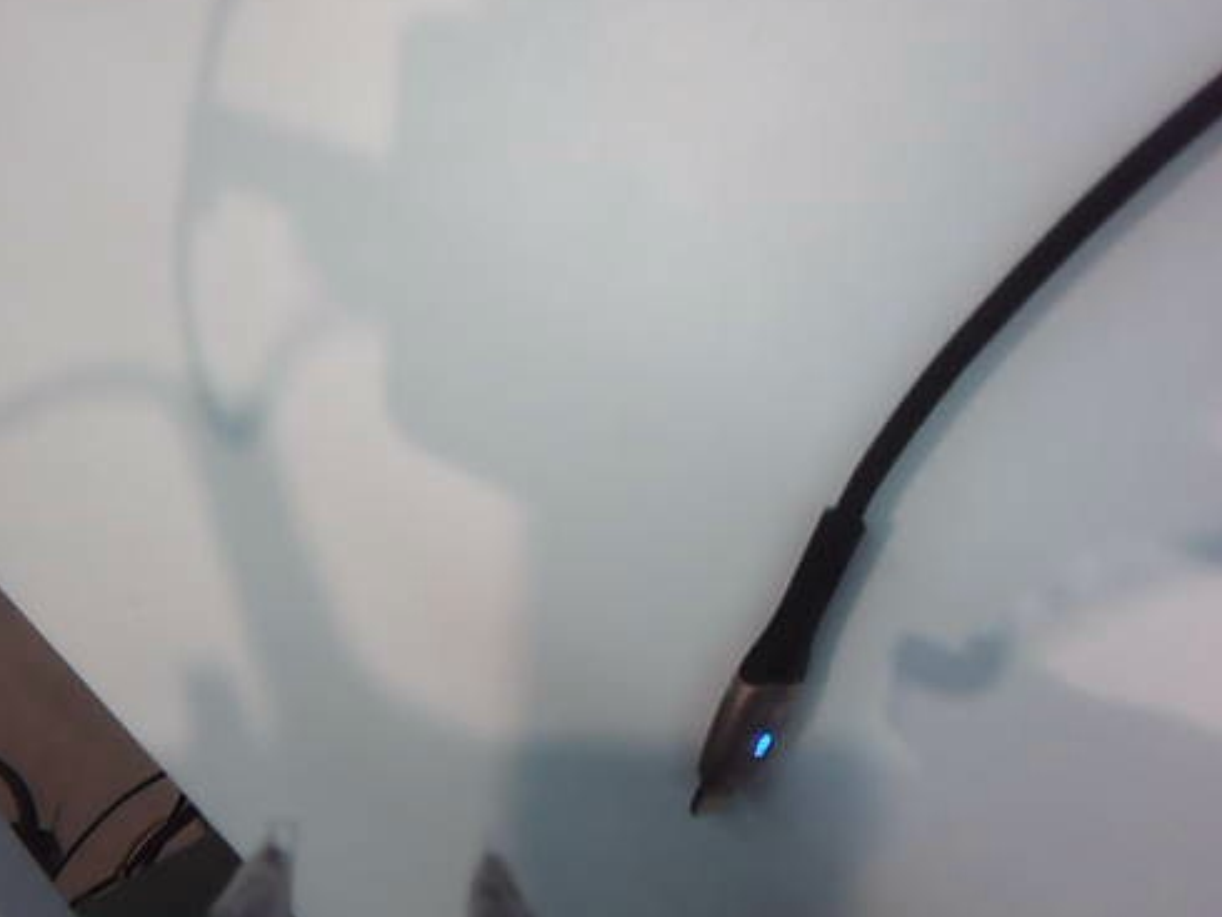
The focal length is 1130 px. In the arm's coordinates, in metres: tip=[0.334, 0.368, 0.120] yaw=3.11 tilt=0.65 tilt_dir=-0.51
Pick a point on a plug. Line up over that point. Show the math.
Plug: at (768, 698)
Spot straight below the gripper: (745, 562)
Offset right in the image ≈ 0.007 m
Offset up in the image ≈ -0.015 m
Image right, in the arm's axes = (cos(yaw), sin(yaw)) = (cos(3.11), sin(3.11)) = (-1.000, 0.032)
Image up, in the arm's axes = (-sin(yaw), cos(yaw)) = (-0.032, -1.000)
Move = offset right × image right + offset up × image up = 0.007 × (-1.000, 0.032) + (-0.015) × (-0.032, -1.000) = (-0.007, 0.015) m
New position = tip + move = (0.334, 0.368) + (-0.007, 0.015) = (0.327, 0.383) m
Length of the move = √((-0.007)² + 0.015²) = 0.017 m
Lined up to begin with (within 0.02 m)? 0.017 < 0.02, so yes
